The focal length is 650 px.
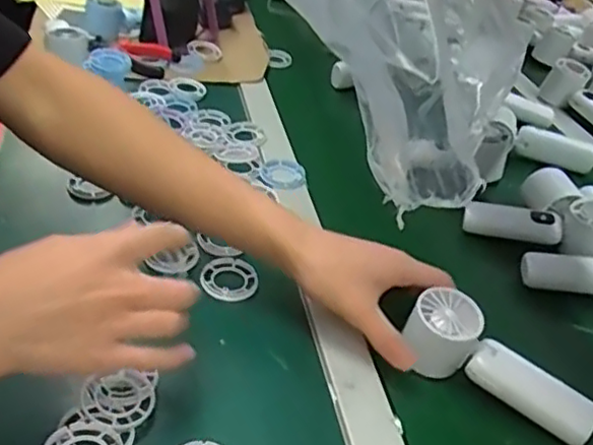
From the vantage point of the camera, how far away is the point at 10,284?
1.227 ft

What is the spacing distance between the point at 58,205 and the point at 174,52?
37.4 centimetres

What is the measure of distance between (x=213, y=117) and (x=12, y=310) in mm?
515

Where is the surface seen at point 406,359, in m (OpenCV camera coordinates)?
(0.085, 0.106, 0.507)

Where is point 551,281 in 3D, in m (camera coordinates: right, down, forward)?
(0.249, 0.058, 0.649)

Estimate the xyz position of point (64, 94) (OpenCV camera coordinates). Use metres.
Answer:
(-0.214, -0.118, 0.587)

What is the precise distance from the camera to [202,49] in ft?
3.36

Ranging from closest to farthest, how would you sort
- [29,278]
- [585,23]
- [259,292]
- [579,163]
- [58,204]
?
[29,278]
[259,292]
[58,204]
[579,163]
[585,23]

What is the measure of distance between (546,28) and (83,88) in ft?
3.02

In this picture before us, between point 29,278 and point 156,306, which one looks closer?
point 29,278

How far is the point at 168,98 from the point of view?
870 mm

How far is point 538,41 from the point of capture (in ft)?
3.82

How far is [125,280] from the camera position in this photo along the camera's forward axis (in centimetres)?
40.8

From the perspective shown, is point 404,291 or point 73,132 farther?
point 73,132

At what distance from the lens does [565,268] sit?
0.64 meters

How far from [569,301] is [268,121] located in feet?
1.35

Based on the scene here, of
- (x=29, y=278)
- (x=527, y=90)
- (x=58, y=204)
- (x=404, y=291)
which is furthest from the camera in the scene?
(x=527, y=90)

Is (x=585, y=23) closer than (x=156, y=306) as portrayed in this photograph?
No

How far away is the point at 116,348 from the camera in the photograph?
0.41 m

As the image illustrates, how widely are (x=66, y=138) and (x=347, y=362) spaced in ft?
1.18

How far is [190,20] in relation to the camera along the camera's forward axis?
1.03 m

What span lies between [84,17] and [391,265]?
28.53 inches

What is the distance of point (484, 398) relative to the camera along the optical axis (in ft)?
1.78
